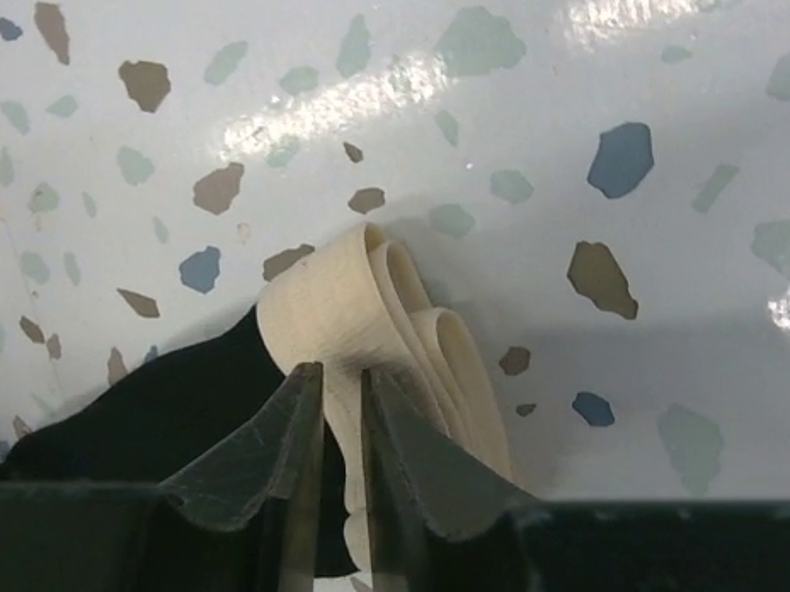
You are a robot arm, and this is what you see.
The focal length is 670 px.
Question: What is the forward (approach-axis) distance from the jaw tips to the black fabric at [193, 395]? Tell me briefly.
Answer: 2.7 centimeters from the fingertips.

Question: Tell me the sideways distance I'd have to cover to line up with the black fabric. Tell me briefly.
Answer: 4.6 centimeters to the left, approximately.

